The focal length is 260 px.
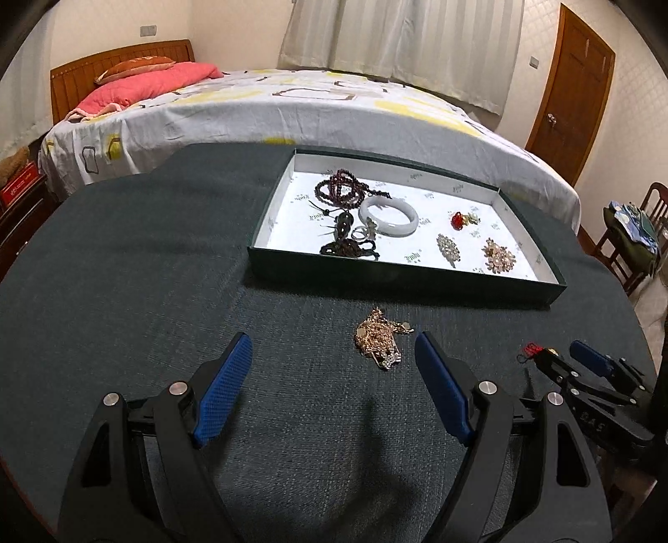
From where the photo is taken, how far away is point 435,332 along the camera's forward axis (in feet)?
0.618

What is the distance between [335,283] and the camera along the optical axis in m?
0.202

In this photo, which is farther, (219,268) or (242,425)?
(219,268)

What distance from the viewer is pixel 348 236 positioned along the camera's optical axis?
254 mm

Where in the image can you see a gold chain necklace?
[380, 343]

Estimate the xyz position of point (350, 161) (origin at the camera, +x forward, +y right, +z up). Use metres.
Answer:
(0.332, 0.021, 0.149)

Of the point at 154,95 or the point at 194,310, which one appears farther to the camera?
the point at 154,95

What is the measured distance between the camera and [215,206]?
0.868 feet

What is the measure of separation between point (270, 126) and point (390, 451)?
0.574 metres

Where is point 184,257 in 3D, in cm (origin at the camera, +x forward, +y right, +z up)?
(20.9, -13.8, 1.2)

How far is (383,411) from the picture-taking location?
14.3 cm

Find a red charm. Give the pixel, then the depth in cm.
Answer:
[458, 220], 28.9 cm

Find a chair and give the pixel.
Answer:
(635,247)

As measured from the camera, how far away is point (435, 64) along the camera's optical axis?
122.0cm

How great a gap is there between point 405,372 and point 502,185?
53.9 centimetres

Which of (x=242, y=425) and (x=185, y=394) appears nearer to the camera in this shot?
(x=185, y=394)

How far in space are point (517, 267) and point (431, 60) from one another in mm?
1753

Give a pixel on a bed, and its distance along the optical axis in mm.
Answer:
(272, 109), 465 mm

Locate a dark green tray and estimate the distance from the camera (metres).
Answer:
[401, 274], 0.190 metres

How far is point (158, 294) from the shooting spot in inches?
7.00

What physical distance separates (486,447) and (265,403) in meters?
0.127

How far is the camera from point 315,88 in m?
0.672

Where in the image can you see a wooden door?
(572, 92)
